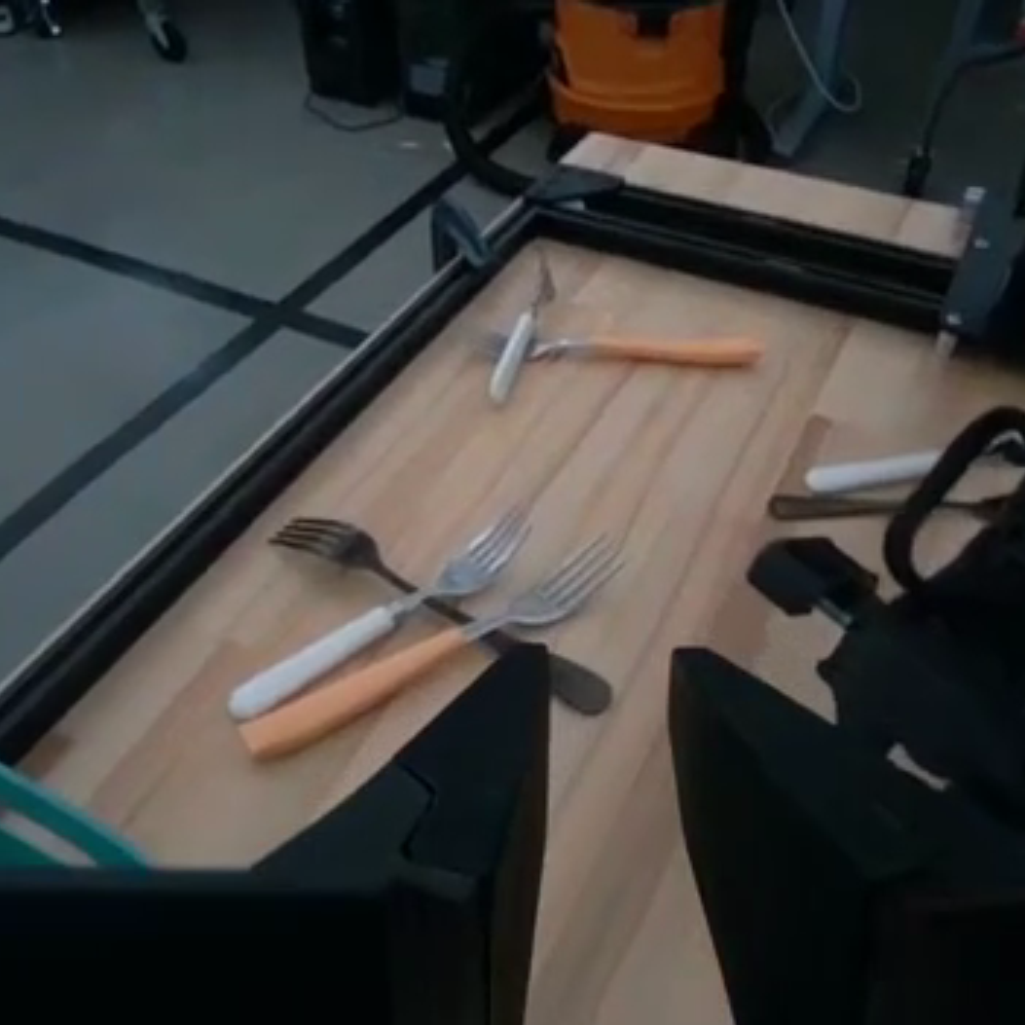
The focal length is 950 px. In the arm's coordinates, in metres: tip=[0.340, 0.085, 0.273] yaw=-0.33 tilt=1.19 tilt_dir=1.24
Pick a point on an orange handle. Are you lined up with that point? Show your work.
Orange handle: pixel (328, 711)
Going straight down, the gripper lands: below the picture
Offset right in the picture ≈ -0.104 m
Offset up in the picture ≈ 0.197 m
Picture right, in the arm's axes = (cos(yaw), sin(yaw)) = (cos(-0.33), sin(-0.33)) = (0.946, -0.324)
Picture up, in the arm's axes = (-sin(yaw), cos(yaw)) = (0.324, 0.946)
Move = offset right × picture right + offset up × picture up = -0.104 × (0.946, -0.324) + 0.197 × (0.324, 0.946) = (-0.035, 0.220) m
Target = tip + move = (0.340, 0.085) + (-0.035, 0.220) = (0.305, 0.305) m
Length of the move = √((-0.035)² + 0.220²) = 0.223 m
Lined up (within 0.02 m)? 0.223 ≥ 0.02, so no
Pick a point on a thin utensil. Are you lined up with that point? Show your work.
Thin utensil: pixel (468, 570)
Going straight down, the gripper lands: below the picture
Offset right in the picture ≈ -0.044 m
Offset up in the picture ≈ 0.284 m
Picture right, in the arm's axes = (cos(yaw), sin(yaw)) = (cos(-0.33), sin(-0.33)) = (0.946, -0.324)
Picture up, in the arm's axes = (-sin(yaw), cos(yaw)) = (0.324, 0.946)
Move = offset right × picture right + offset up × picture up = -0.044 × (0.946, -0.324) + 0.284 × (0.324, 0.946) = (0.050, 0.283) m
Target = tip + move = (0.340, 0.085) + (0.050, 0.283) = (0.390, 0.368) m
Length of the move = √(0.050² + 0.283²) = 0.287 m
Lined up (within 0.02 m)? 0.287 ≥ 0.02, so no
